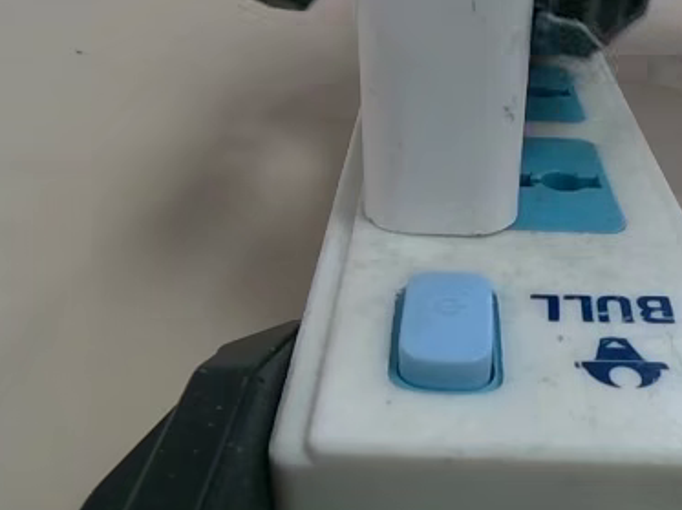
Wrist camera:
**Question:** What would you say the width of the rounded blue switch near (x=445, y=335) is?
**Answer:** about 0.4 in

